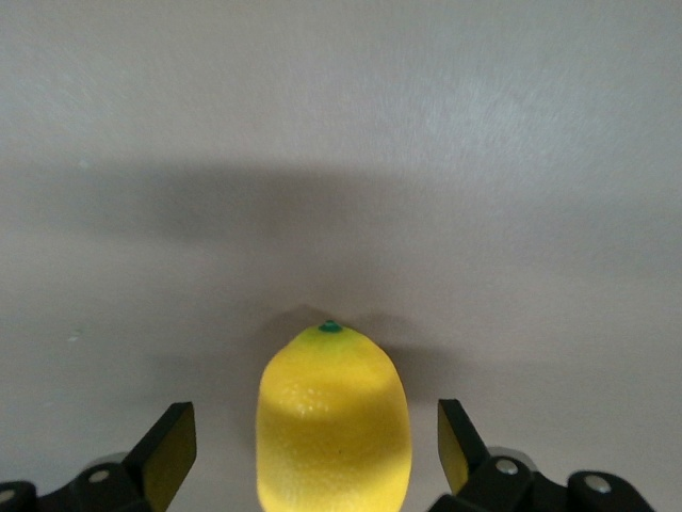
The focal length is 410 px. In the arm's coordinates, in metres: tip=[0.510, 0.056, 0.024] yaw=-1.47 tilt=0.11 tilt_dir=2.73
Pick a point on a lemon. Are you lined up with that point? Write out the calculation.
Lemon: pixel (333, 420)
Spot straight below the gripper: (316, 407)
Offset right in the image: about 0.008 m
Offset up in the image: about 0.011 m (measured in the arm's xy plane; from this camera angle, the point appears below the landing spot)
Image right, in the arm's axes = (cos(yaw), sin(yaw)) = (cos(-1.47), sin(-1.47)) = (0.101, -0.995)
Image up, in the arm's axes = (-sin(yaw), cos(yaw)) = (0.995, 0.101)
Move = offset right * image right + offset up * image up = 0.008 * (0.101, -0.995) + 0.011 * (0.995, 0.101) = (0.012, -0.007) m
New position = tip + move = (0.510, 0.056) + (0.012, -0.007) = (0.522, 0.049) m
Distance to move = sqrt(0.012^2 + (-0.007)^2) = 0.014 m
Lined up (within 0.02 m)? 0.014 < 0.02, so yes
